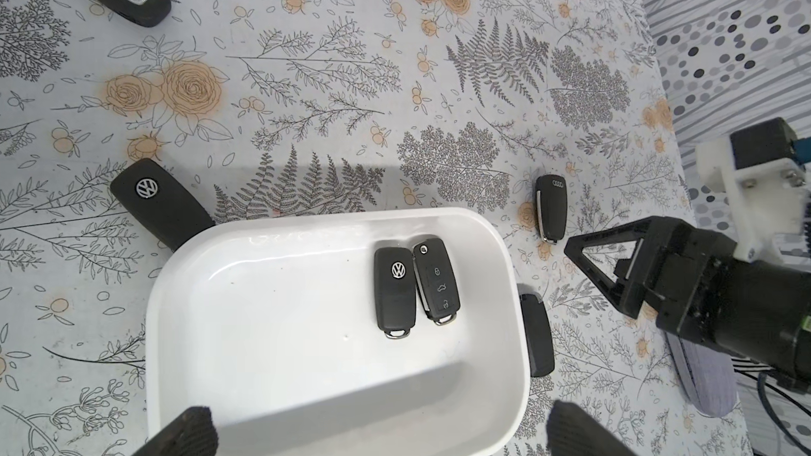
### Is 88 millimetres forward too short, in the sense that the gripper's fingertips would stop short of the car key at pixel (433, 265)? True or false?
True.

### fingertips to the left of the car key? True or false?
True.

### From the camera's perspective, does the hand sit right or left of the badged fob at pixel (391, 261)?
left

